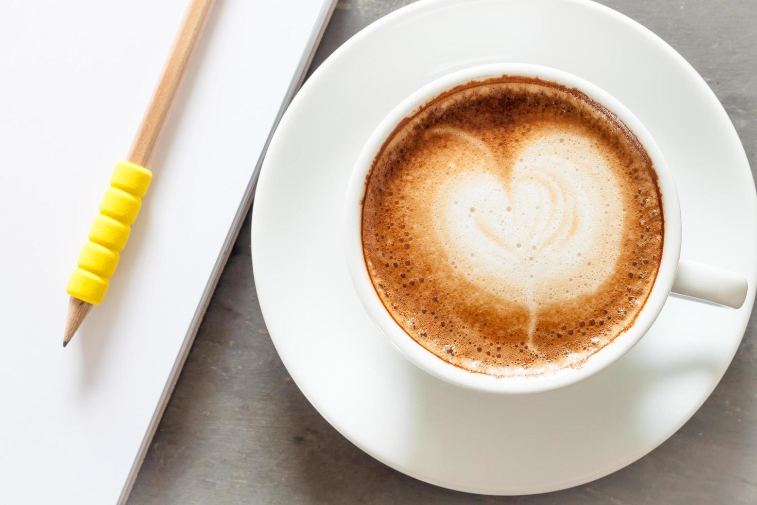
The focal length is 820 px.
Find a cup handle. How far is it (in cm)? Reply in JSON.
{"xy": [710, 284], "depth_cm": 22.9}
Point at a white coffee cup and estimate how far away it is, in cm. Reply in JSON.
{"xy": [613, 351], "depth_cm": 22.8}
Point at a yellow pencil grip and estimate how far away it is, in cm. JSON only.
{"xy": [109, 232], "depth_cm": 26.0}
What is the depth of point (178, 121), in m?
0.268
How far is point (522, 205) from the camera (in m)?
0.237
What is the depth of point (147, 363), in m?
0.271
